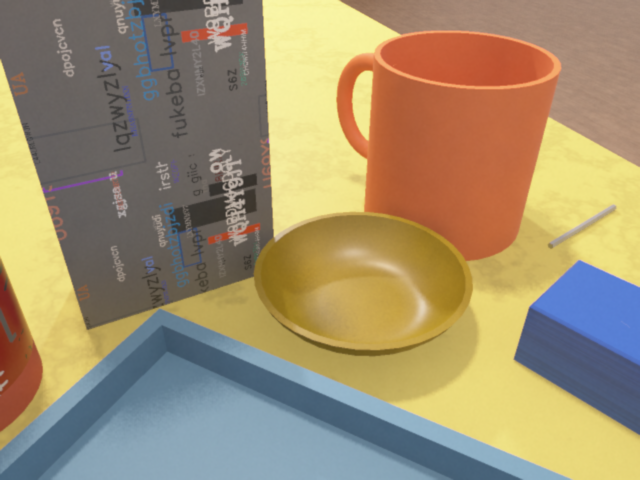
- real distance the mug near (452, 132) to the bowl near (363, 283) (m): 0.081
- pixel (499, 71) z distance from camera (m): 0.309
- the bowl near (363, 283) depth estimate (m): 0.271
